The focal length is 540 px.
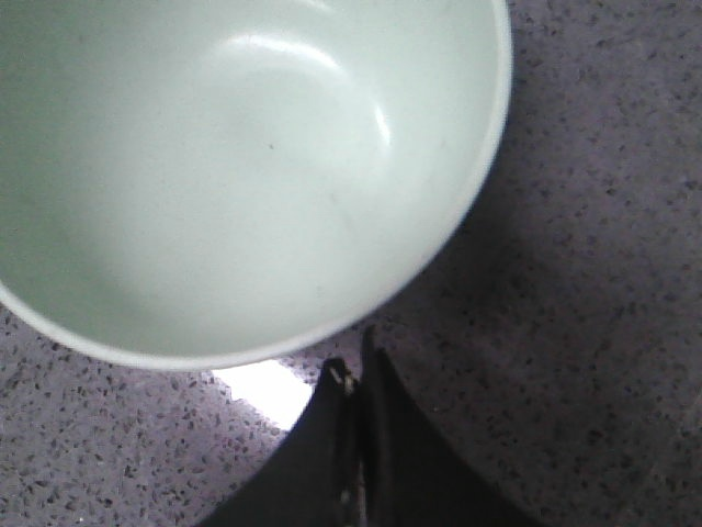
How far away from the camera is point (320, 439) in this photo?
0.265 ft

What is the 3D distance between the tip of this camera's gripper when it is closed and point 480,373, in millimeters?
53

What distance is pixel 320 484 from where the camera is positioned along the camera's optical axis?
7.0cm

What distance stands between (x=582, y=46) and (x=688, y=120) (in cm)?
3.9

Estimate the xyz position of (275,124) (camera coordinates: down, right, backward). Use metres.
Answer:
(-0.041, -0.023, -0.174)

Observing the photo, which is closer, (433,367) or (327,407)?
(327,407)

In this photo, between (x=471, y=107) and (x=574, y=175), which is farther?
(x=574, y=175)

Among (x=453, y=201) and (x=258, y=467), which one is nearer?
(x=453, y=201)

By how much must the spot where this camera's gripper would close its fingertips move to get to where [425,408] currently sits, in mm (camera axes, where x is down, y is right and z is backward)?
(13, 19, -39)

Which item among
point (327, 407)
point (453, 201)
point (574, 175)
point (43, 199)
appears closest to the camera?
point (327, 407)

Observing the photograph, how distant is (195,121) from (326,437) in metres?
0.12

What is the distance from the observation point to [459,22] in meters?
0.13

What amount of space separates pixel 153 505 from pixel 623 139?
17.6 cm

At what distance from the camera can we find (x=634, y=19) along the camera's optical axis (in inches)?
6.76

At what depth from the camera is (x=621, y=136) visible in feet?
0.54

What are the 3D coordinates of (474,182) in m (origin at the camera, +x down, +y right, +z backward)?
(-0.014, 0.026, -0.110)

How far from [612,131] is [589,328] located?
0.199 feet

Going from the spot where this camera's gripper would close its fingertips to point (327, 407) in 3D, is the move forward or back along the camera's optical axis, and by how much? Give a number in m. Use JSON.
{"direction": "back", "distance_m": 0.026}

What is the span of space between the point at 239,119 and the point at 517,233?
9.4 cm

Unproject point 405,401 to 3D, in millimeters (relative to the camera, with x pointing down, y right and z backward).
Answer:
(26, 10, -92)

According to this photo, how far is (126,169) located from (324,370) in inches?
3.93

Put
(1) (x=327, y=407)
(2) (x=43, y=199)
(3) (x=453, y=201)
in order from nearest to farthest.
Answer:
(1) (x=327, y=407) → (3) (x=453, y=201) → (2) (x=43, y=199)

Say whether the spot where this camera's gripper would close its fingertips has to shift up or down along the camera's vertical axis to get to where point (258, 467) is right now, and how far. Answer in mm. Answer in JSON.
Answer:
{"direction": "down", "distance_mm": 30}

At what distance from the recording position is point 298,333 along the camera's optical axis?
11.0cm

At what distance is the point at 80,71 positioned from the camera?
157 mm

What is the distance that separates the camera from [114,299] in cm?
13.7

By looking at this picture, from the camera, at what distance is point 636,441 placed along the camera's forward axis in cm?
14.8
